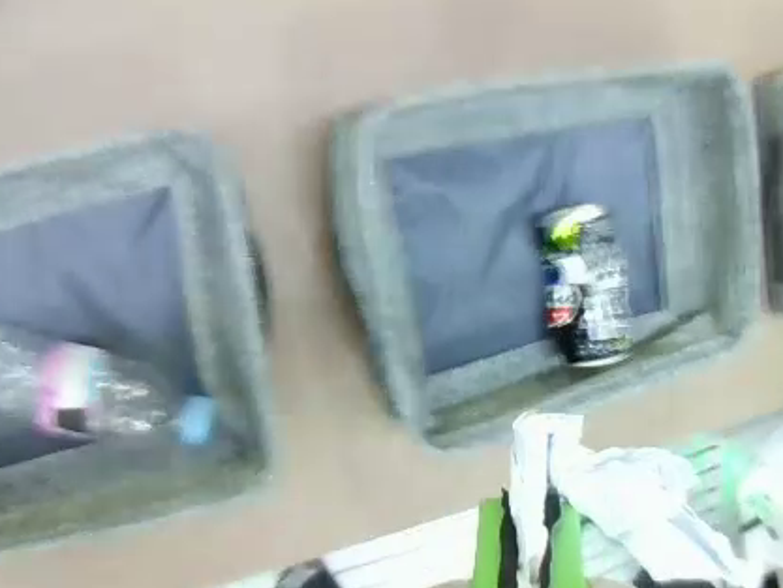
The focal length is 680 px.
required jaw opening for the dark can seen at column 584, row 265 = 0.06 metres
